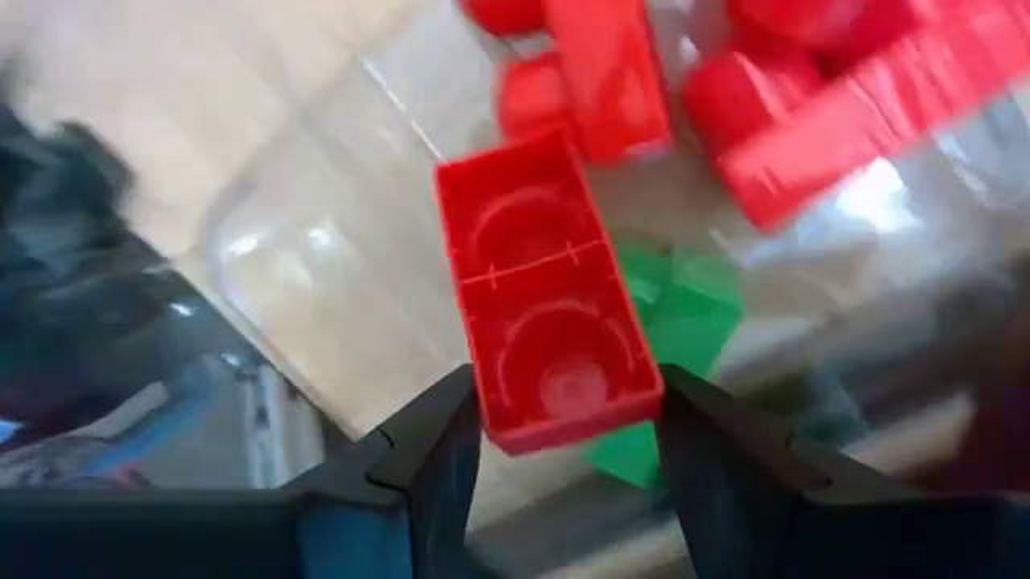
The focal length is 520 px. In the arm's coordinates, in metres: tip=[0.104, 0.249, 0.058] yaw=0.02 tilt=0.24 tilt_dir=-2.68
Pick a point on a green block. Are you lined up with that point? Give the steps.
Green block: pixel (684, 287)
Where the gripper would land: (570, 379)
Error right in the picture ≈ 0.024 m
Error up in the picture ≈ 0.009 m
Picture right, in the arm's axes = (cos(yaw), sin(yaw)) = (cos(0.02), sin(0.02)) = (1.000, 0.020)
Picture up, in the arm's axes = (-sin(yaw), cos(yaw)) = (-0.020, 1.000)
Move = error right × picture right + error up × picture up = 0.024 × (1.000, 0.020) + 0.009 × (-0.020, 1.000) = (0.024, 0.009) m
Goal = tip + move = (0.104, 0.249) + (0.024, 0.009) = (0.128, 0.258) m
Length of the move = √(0.024² + 0.009²) = 0.026 m
Lined up (within 0.02 m)? 0.026 ≥ 0.02, so no
